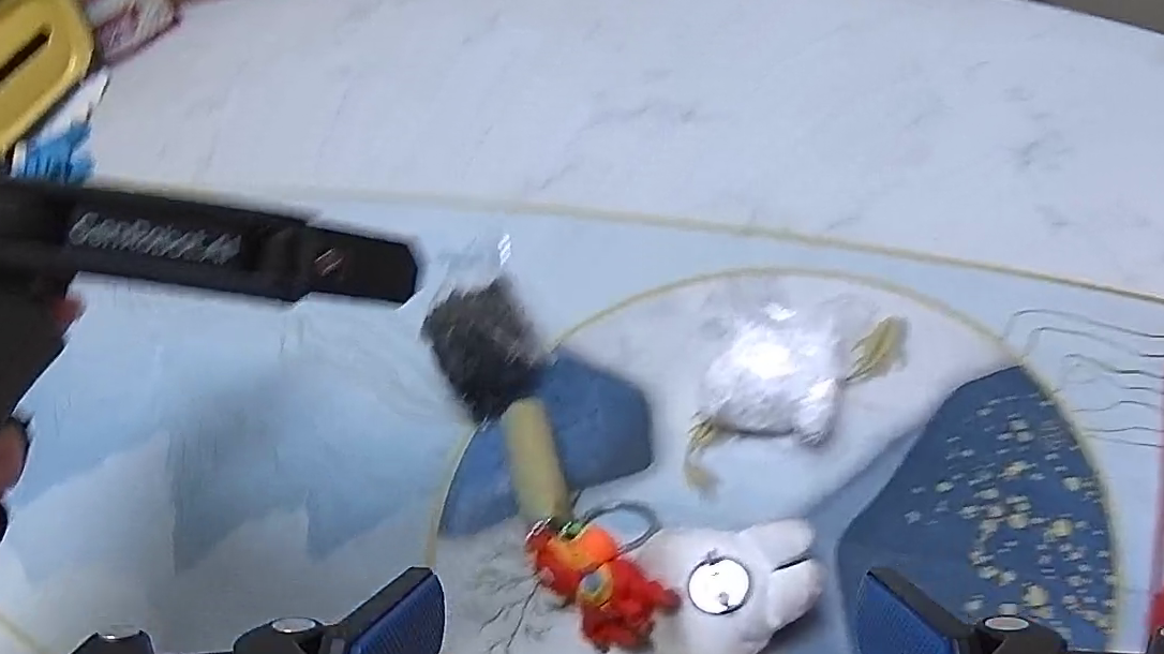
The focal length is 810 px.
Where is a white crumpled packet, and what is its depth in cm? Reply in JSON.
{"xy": [773, 377], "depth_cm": 28.9}
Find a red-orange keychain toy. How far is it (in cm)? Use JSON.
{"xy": [601, 581], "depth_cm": 23.9}
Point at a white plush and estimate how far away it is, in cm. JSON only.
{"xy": [741, 608], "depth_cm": 23.0}
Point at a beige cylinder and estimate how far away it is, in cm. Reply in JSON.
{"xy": [537, 463], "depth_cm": 27.4}
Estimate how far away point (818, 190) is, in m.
0.377
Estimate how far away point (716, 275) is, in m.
0.350
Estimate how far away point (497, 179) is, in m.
0.410
